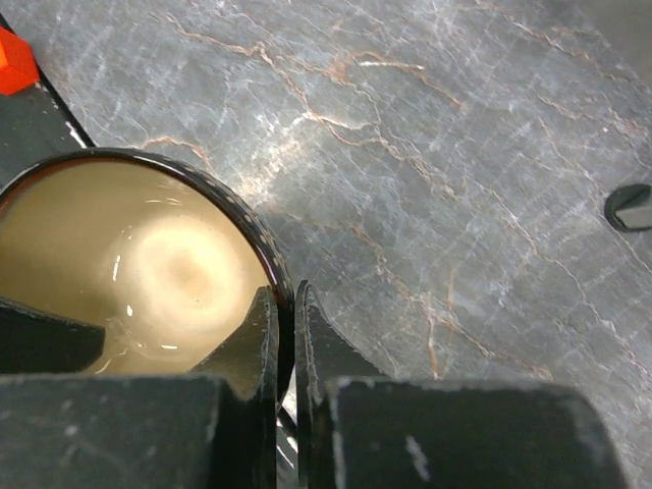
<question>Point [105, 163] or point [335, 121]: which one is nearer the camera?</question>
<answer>point [105, 163]</answer>
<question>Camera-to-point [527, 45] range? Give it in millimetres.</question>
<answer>228 millimeters</answer>
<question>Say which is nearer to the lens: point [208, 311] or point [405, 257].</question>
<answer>point [208, 311]</answer>
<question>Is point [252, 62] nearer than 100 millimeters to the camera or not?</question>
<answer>nope</answer>
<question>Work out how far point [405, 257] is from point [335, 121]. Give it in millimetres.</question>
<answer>81 millimeters</answer>
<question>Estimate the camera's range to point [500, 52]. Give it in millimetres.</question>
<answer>229 millimeters</answer>
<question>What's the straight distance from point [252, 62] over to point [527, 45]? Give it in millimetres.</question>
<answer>142 millimeters</answer>
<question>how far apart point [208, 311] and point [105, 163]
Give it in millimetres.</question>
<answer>77 millimeters</answer>
